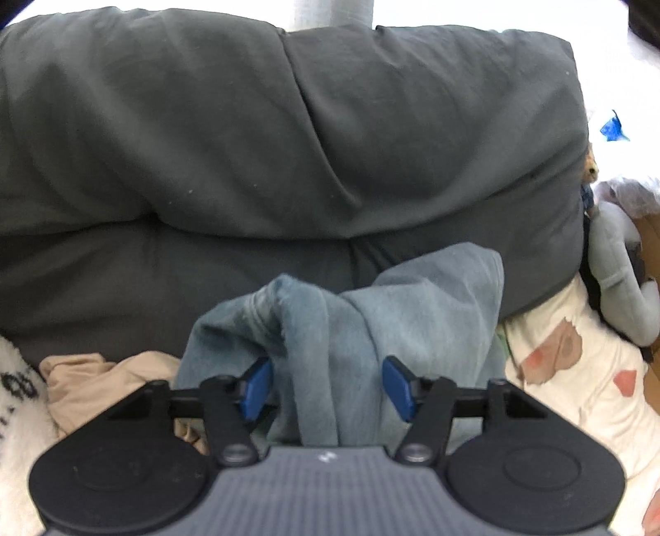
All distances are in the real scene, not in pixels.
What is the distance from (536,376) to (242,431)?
469 mm

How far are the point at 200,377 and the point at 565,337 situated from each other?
0.52 metres

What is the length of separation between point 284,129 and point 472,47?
0.25m

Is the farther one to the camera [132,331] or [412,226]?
[412,226]

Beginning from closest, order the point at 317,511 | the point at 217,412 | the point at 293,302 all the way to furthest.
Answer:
the point at 317,511 < the point at 217,412 < the point at 293,302

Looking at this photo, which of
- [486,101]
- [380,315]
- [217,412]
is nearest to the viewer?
[217,412]

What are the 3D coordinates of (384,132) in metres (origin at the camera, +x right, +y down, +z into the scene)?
(0.046, -0.129, 0.224)

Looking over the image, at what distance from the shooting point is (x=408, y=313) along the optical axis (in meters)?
0.20

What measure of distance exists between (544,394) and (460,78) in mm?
433

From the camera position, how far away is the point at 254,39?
166 millimetres

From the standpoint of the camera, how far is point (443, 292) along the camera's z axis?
0.732ft

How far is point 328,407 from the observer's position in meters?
0.15

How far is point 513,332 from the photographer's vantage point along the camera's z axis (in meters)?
0.43

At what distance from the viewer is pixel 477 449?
56mm

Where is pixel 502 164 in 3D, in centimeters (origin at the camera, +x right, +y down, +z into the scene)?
(18.6, -13.3, 26.6)

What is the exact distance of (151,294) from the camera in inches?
8.64

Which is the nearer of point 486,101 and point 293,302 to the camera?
point 293,302

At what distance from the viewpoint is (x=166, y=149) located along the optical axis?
0.18 meters

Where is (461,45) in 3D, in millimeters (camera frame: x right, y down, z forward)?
(145, -265, 225)

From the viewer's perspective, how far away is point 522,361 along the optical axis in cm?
39.2

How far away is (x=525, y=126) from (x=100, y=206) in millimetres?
431

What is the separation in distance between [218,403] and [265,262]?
0.590 ft
